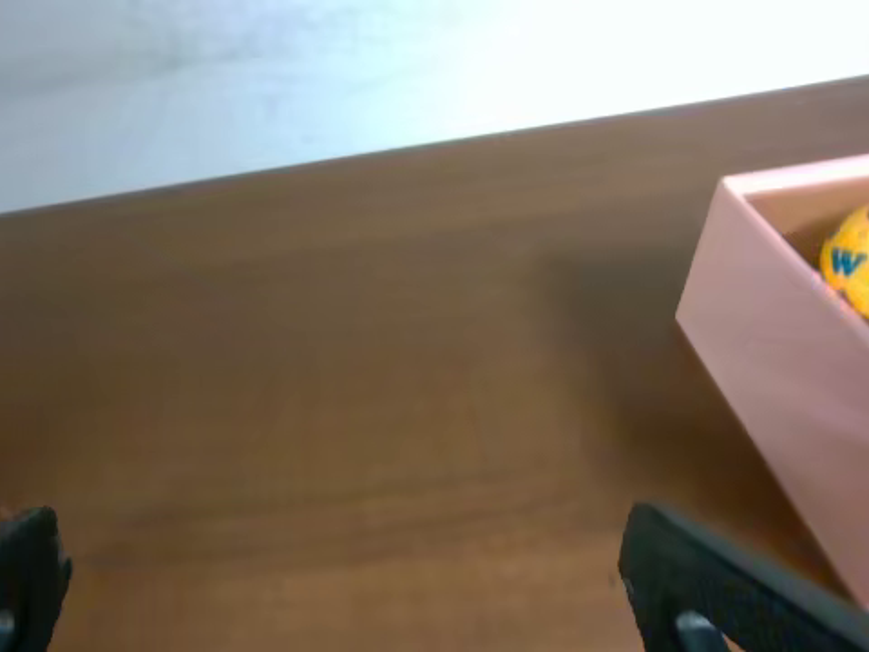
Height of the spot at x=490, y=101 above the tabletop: 0.031 m
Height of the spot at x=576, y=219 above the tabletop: 0.000 m
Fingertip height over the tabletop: 0.203 m
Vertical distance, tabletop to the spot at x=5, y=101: 0.112 m
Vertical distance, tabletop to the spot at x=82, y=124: 0.078 m
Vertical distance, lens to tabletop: 0.292 m
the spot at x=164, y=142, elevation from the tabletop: 0.045 m
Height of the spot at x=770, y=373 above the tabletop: 0.042 m
